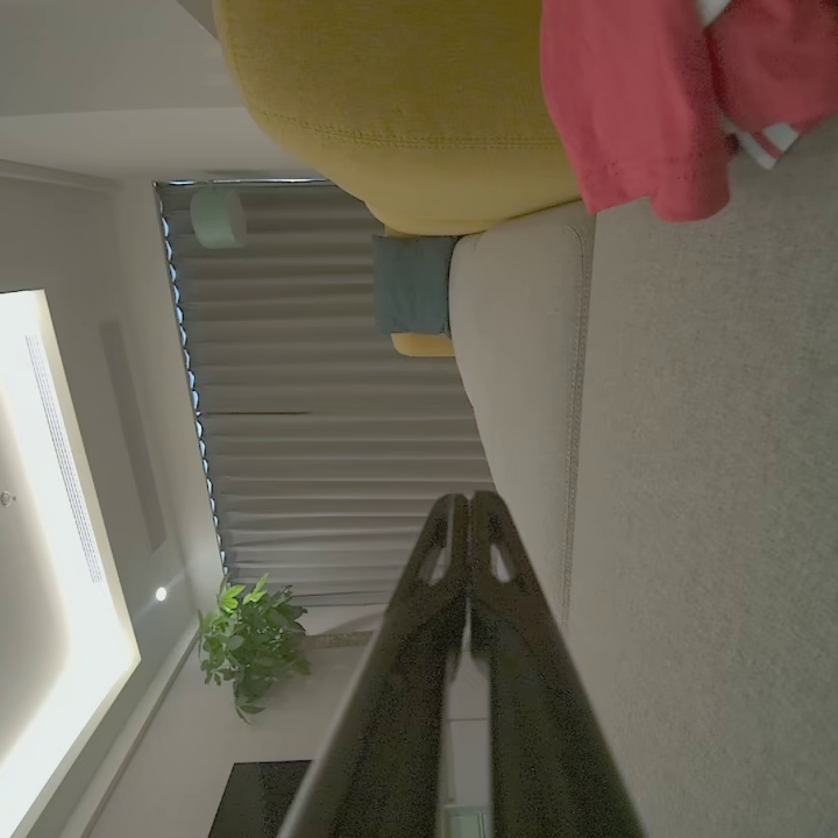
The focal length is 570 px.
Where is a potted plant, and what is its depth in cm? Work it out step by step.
Pixel: (247, 639)
Endpoints: (217, 598), (283, 680)
Apparent size = √((283 - 217)² + (680 - 598)²) = 105 px
Physical size ≈ 65.7 cm
Depth = focal length · physical size / apparent size = 570 · 65.7 / 105 = 356.7 cm
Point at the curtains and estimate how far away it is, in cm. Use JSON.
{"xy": [322, 383], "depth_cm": 388.0}
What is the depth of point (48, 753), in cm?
257.6
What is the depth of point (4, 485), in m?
2.432
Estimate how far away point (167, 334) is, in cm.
357.1
